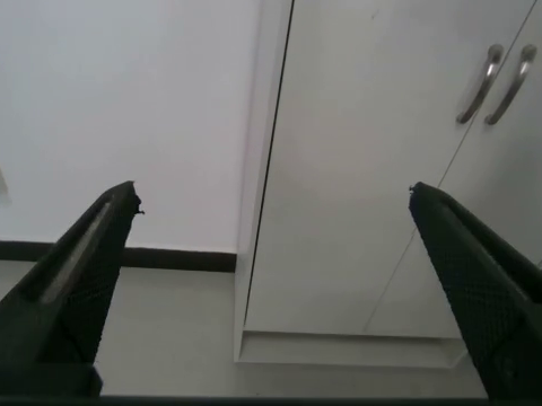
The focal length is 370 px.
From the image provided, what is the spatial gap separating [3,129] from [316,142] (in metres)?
0.694

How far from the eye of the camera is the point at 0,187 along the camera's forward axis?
823 millimetres

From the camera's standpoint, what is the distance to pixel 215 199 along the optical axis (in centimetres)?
91.8

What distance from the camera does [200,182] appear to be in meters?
0.883

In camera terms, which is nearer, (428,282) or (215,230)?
(428,282)

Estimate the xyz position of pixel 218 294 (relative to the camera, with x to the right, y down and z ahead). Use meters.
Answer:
(-0.147, 0.254, 1.000)

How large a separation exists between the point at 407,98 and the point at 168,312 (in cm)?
76.3

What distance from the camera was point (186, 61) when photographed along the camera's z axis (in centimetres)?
71.8

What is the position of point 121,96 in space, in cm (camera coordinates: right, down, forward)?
(-31.3, -22.3, 74.3)

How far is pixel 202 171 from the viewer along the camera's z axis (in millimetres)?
866

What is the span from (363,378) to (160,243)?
632mm

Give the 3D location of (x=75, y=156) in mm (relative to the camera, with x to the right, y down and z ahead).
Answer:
(-452, -108, 809)

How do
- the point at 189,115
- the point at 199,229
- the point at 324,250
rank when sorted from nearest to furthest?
the point at 324,250 → the point at 189,115 → the point at 199,229

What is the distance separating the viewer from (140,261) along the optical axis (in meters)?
1.001

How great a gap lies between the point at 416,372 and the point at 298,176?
714mm

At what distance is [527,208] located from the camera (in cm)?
62.9

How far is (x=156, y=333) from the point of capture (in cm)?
89.6

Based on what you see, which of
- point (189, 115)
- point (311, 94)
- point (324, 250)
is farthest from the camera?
point (189, 115)

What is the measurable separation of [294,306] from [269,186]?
12.25 inches

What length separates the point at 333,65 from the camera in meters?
0.449

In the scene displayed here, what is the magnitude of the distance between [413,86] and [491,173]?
21.2 cm

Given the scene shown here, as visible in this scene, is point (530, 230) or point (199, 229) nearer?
point (530, 230)
